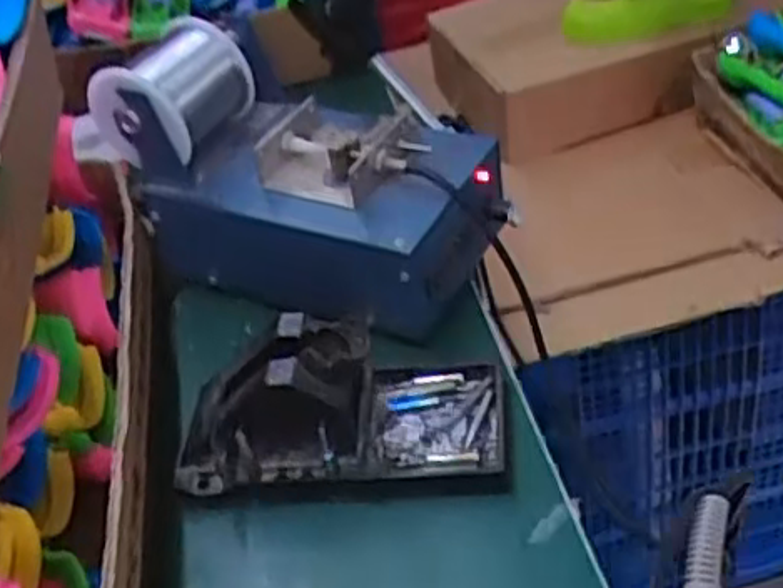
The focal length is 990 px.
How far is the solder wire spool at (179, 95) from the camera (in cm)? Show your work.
Endpoints: (105, 140), (240, 50)
Actual size ~ 9.3 cm
Size in the image = sqrt((240 - 105)**2 + (140 - 50)**2) = 162 px
Distance from the camera = focal length * actual size / size in the image = 990 * 9.3 / 162 = 56.8 cm
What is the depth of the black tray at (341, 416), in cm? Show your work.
Endpoints: (189, 424), (505, 399)
Actual size ~ 15.2 cm
Size in the image = sqrt((505 - 189)**2 + (424 - 399)**2) = 317 px
Distance from the camera = focal length * actual size / size in the image = 990 * 15.2 / 317 = 47.5 cm
